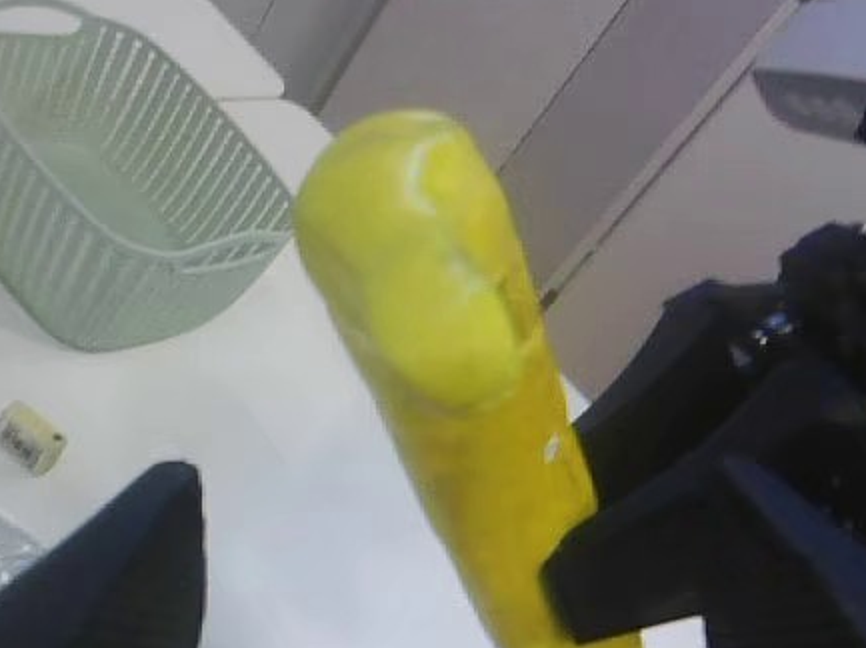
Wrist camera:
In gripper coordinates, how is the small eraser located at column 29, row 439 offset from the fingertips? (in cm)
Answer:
Left: 19.9 cm, down: 17.2 cm, forward: 31.0 cm
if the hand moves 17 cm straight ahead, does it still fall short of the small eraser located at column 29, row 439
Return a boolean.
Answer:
True
